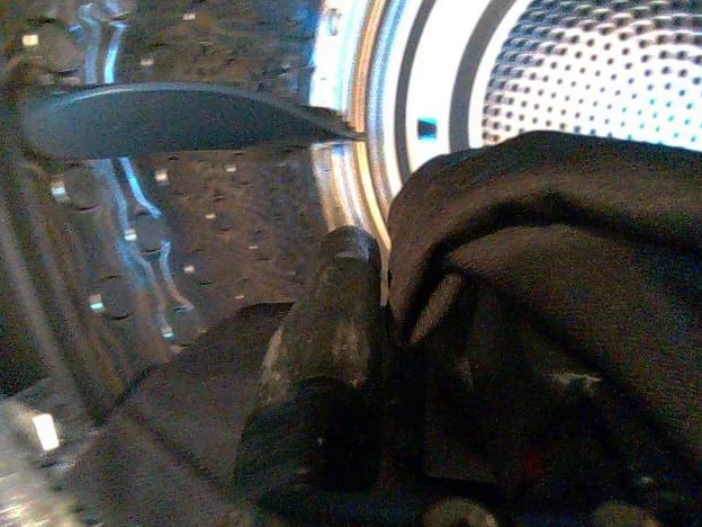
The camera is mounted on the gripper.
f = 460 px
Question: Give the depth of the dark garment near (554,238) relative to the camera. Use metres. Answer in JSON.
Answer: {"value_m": 0.060}

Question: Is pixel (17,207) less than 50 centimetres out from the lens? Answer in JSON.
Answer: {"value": true}

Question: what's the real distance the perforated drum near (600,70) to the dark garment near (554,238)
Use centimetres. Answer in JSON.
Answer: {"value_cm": 44.2}

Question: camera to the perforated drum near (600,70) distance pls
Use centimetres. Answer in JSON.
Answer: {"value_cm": 41.3}

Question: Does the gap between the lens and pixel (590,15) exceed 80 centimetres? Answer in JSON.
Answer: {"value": false}

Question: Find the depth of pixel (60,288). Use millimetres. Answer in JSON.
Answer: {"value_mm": 200}

